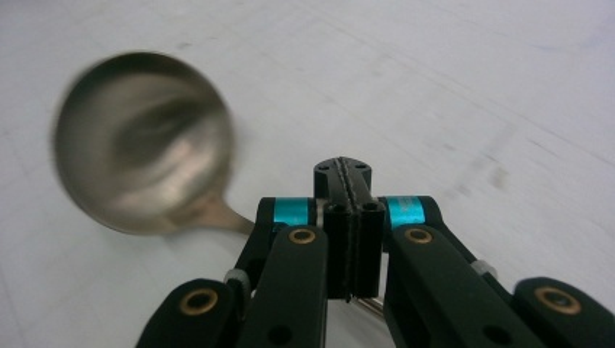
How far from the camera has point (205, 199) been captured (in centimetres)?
11.0

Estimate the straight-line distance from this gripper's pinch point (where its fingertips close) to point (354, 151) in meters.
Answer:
0.045

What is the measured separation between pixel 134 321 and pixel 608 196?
19.5 cm

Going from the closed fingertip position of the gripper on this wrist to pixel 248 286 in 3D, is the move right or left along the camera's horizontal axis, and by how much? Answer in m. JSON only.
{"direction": "left", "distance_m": 0.022}

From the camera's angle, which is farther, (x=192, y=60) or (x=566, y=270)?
(x=192, y=60)

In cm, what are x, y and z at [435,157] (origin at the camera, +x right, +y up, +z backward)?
(5.9, 0.8, -14.5)

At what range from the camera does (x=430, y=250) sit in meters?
0.064

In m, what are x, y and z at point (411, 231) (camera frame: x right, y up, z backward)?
(0.023, -0.013, -0.070)

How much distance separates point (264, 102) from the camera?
17.4cm

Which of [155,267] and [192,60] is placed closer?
[155,267]

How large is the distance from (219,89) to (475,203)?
145 millimetres

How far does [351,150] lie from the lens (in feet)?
0.499

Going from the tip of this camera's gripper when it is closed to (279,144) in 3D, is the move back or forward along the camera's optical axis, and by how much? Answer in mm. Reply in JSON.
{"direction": "forward", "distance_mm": 45}

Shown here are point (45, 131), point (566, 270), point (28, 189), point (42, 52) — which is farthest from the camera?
point (42, 52)

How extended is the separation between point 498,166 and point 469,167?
1.3cm

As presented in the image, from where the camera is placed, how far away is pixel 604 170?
134mm

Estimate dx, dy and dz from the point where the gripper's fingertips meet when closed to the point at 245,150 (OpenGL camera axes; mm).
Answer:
(-39, 18, -45)

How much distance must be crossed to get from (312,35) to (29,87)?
0.185 meters

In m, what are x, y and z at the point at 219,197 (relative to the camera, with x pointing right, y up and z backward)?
(-0.032, -0.009, -0.116)

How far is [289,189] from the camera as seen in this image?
0.143m

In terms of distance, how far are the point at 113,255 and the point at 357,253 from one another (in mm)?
113

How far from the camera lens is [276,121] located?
16.6cm

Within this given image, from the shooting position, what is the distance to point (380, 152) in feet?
0.490

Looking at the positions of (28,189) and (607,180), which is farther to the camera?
(28,189)

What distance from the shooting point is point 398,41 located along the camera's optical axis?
0.190 meters

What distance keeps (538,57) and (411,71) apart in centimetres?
7.0

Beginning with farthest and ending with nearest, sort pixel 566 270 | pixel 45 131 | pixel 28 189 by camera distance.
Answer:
pixel 45 131 > pixel 28 189 > pixel 566 270
